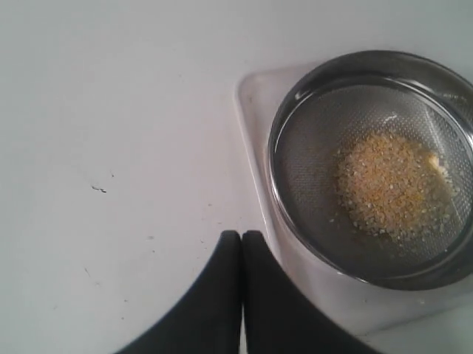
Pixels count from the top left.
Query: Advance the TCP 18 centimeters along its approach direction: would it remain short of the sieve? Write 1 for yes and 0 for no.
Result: 1
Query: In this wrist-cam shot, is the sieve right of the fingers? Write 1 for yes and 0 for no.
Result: 1
